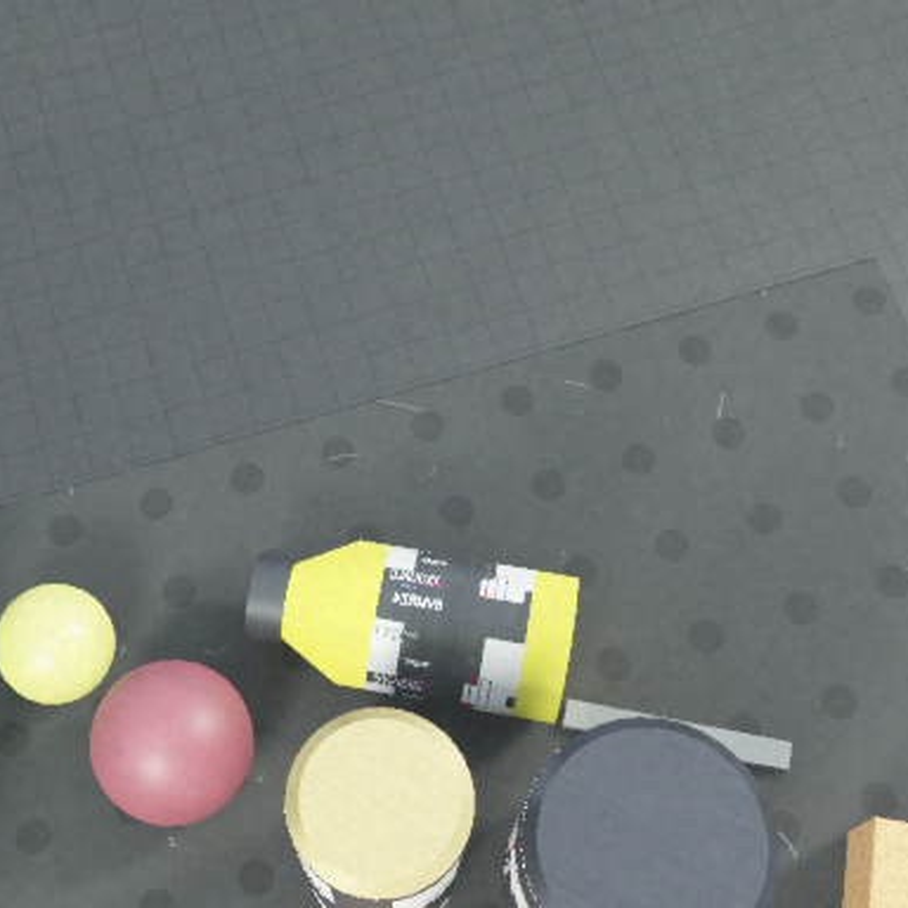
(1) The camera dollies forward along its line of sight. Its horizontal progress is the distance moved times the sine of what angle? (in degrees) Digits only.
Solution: 21
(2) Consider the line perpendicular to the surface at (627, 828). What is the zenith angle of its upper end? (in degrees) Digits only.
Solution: 0
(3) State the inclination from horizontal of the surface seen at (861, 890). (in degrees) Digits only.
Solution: 89
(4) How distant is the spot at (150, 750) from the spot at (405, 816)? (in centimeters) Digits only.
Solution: 11.9
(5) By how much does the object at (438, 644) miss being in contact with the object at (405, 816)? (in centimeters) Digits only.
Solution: 2.8
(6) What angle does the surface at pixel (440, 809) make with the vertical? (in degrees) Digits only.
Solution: 90
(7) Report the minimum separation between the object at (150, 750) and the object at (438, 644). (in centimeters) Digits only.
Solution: 1.8
